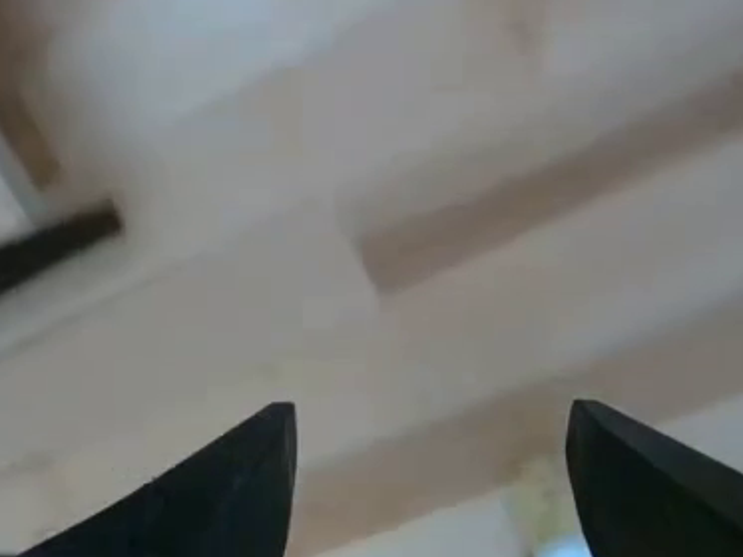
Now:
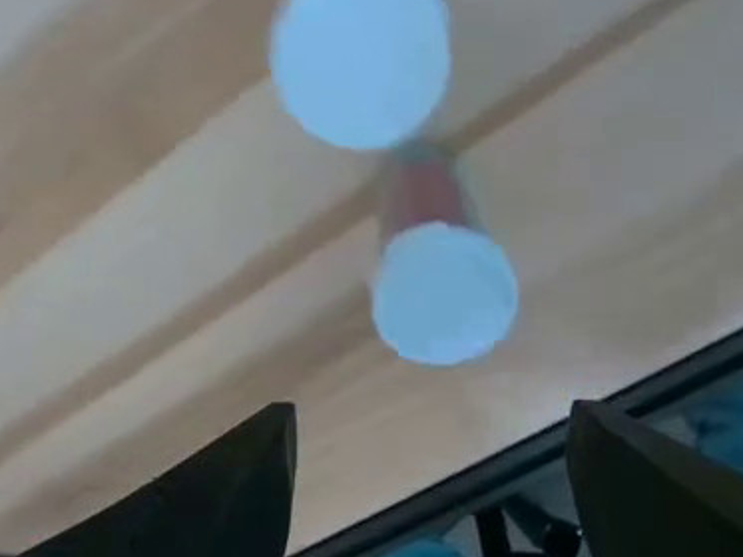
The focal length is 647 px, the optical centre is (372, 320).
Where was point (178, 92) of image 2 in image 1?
[418, 500]
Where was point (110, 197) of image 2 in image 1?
[353, 544]
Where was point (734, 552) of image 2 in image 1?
on the gripper
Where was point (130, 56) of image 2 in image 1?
[398, 479]
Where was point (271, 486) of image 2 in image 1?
on the gripper
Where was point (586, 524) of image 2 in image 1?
on the gripper
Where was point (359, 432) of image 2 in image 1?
out of view
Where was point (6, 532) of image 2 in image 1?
out of view
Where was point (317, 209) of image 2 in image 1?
out of view
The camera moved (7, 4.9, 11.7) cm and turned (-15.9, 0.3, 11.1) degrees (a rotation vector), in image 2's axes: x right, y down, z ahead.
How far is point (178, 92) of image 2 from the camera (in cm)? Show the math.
Same point in image 1: (418, 500)
Lens distortion: small
Without the rotation = (418, 500) rotated by (15.9, -0.3, -11.1) degrees = (429, 306)
Shift in x = 429 - 178 = 251 px
Pixels from centre = 429 - 372 = 57 px
Depth = (focal length · move right - pixels from centre · move ahead) / shift = (647 · 7 - 57 · 11.7) / 251 = (4529 - 666.9) / 251 = 3862.1 / 251 = 15.4 cm
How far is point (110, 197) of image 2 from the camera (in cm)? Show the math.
Same point in image 1: (353, 544)
Lens distortion: small
Without the rotation = (353, 544) rotated by (15.9, -0.3, -11.1) degrees = (375, 357)
Shift in x = 375 - 110 = 265 px
Pixels from centre = 375 - 372 = 3 px
Depth = (focal length · move right - pixels from centre · move ahead) / shift = (647 · 7 - 3 · 11.7) / 265 = (4529 - 35.1) / 265 = 4493.9 / 265 = 17.0 cm
